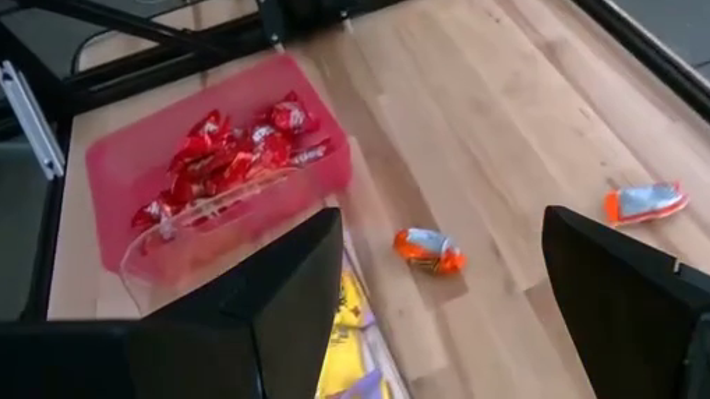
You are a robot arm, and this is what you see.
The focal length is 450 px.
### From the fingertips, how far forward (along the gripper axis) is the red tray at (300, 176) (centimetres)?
Approx. 30 cm.

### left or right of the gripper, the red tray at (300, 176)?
Going by the photo, left.

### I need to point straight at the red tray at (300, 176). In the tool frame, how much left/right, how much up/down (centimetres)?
Go 11 cm to the left and 12 cm down.

